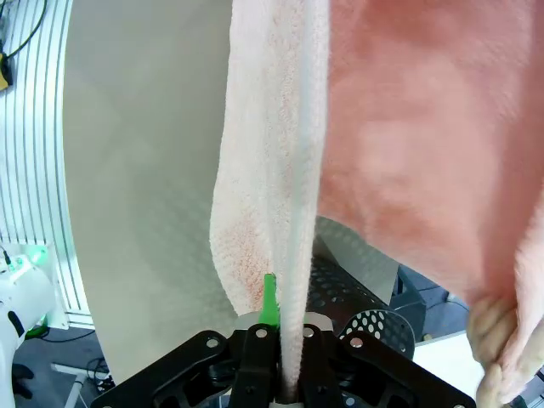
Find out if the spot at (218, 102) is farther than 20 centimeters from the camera yes
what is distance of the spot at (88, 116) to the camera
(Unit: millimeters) Looks like 392 millimeters.
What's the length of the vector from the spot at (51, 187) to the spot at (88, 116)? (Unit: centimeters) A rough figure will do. About 26 centimeters.
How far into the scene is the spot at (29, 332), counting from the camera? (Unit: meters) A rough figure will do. 0.54 meters, roughly.
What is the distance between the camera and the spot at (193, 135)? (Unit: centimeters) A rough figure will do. Somewhere near 43 centimeters.
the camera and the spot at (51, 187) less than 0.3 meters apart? no
